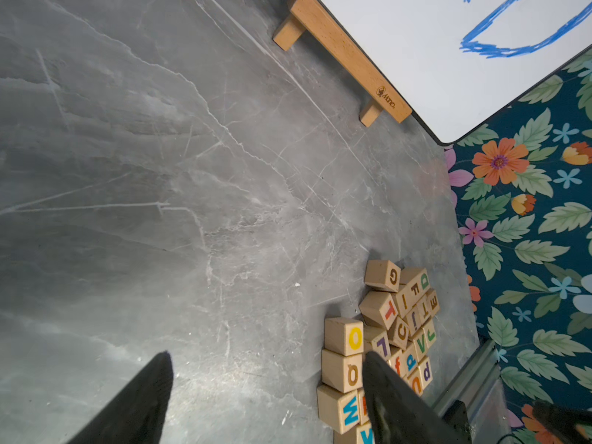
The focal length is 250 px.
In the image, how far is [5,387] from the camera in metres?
0.118

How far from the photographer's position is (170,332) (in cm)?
17.4

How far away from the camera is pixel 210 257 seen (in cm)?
20.0

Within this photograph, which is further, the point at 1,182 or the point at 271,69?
the point at 271,69

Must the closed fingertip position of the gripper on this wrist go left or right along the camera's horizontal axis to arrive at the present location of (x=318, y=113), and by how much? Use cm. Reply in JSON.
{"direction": "right", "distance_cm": 3.5}

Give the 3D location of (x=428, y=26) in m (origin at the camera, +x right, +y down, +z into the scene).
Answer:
(0.144, -0.202, 0.291)

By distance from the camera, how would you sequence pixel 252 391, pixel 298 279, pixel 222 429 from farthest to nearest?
pixel 298 279 → pixel 252 391 → pixel 222 429

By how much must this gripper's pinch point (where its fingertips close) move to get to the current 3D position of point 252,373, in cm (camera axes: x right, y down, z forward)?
(-2.9, 7.2, 11.8)

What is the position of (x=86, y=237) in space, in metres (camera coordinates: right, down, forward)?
(-0.136, 0.010, 0.149)

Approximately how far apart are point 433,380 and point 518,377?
305mm

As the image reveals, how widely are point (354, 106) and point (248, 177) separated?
217 mm

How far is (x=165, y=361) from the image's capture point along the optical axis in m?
0.084

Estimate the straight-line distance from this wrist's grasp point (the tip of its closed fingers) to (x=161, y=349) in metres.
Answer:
0.120

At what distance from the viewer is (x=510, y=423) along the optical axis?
582 mm

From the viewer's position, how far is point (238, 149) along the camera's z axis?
0.231m

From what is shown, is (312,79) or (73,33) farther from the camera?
(312,79)

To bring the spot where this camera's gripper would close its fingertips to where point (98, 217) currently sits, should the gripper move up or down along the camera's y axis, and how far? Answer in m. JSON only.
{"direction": "up", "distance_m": 0.054}

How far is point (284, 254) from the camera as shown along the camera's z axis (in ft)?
0.825

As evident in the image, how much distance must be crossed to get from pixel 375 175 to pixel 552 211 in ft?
1.264

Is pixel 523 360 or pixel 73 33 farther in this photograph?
pixel 523 360

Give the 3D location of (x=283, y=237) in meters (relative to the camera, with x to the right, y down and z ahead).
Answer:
(-0.015, 0.015, 0.252)

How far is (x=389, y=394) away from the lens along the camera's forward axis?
8.6cm

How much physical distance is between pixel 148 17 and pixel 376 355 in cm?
27.0

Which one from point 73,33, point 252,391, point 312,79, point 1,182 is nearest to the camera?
point 1,182

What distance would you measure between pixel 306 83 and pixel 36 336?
324mm

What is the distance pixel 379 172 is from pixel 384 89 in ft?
0.358

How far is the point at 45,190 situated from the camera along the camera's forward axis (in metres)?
0.138
